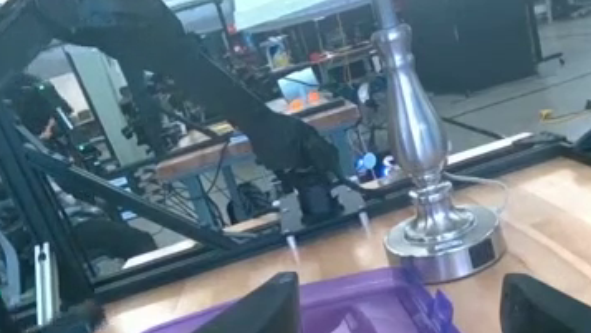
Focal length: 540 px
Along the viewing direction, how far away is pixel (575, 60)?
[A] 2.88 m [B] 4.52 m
B
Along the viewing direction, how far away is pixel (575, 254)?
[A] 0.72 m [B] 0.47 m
B
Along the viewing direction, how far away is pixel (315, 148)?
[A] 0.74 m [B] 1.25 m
A
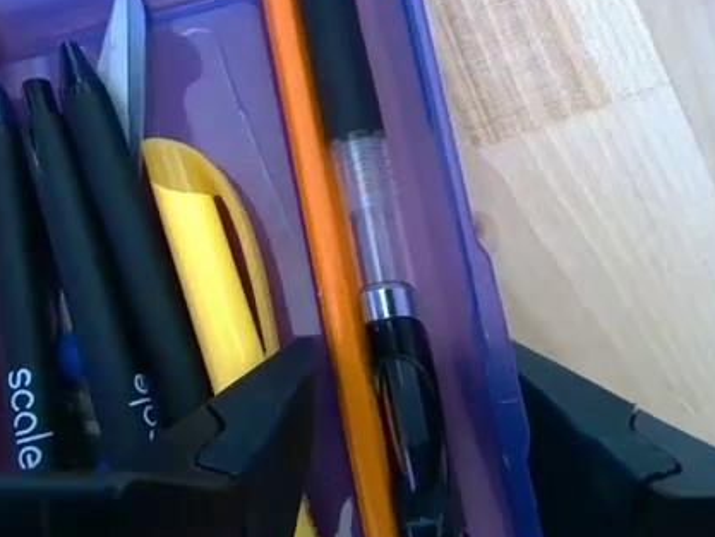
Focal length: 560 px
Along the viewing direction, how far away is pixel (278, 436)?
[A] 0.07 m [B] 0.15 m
A
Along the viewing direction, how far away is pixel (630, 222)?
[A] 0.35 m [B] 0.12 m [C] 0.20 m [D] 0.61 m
B
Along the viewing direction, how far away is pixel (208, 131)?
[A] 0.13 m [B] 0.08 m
A
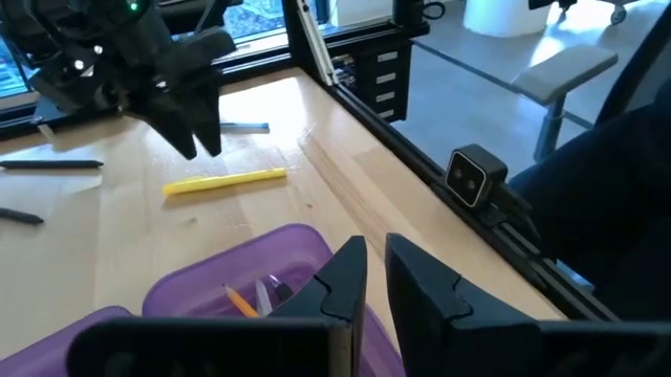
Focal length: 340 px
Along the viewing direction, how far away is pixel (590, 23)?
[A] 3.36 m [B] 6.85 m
A
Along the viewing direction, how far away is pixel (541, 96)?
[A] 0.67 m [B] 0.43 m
A
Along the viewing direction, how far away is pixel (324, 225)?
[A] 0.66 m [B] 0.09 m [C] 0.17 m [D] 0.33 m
D
